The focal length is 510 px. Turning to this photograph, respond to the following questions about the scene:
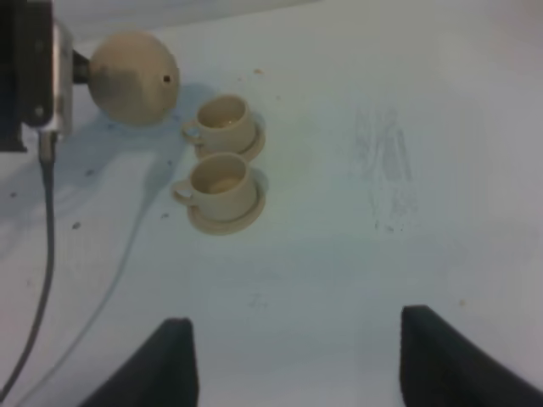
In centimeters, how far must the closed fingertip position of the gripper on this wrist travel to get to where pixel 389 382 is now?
26.0

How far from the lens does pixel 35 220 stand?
527 mm

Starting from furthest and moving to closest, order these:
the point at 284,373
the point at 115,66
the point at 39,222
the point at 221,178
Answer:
the point at 39,222 → the point at 221,178 → the point at 115,66 → the point at 284,373

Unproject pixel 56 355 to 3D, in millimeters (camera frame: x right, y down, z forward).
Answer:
(-41, 29, 99)

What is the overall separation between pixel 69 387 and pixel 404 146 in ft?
1.455

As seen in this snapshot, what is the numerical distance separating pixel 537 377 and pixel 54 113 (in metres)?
0.287

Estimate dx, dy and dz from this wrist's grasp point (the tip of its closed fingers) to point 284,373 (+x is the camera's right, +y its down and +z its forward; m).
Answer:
(0.006, 0.089, 0.250)

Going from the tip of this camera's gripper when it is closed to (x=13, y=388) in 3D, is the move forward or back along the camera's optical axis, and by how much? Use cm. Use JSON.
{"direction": "back", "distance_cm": 3.1}

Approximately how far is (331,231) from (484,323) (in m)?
0.141

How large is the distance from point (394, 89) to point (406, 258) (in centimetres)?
22.3

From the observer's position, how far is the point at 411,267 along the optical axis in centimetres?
40.8

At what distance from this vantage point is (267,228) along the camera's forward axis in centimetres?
46.2

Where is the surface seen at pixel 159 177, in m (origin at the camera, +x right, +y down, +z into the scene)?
(-0.116, -0.031, 0.535)

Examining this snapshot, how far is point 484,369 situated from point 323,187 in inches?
15.13

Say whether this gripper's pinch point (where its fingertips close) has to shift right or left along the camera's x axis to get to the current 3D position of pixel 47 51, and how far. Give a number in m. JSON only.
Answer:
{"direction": "left", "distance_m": 0.134}

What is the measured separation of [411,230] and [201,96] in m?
0.314

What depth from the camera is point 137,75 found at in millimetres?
417

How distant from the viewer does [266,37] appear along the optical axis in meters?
0.676

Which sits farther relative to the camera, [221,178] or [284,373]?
[221,178]

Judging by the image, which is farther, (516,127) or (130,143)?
(130,143)

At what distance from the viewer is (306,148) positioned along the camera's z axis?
522 mm

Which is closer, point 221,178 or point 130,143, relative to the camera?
point 221,178

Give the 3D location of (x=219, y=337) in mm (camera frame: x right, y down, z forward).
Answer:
(-39, 102, 398)

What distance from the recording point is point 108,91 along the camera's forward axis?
42.2 centimetres

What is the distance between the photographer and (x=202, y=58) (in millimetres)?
671

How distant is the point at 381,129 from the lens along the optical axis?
52.0cm

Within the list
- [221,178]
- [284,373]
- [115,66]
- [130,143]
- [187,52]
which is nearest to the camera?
[284,373]
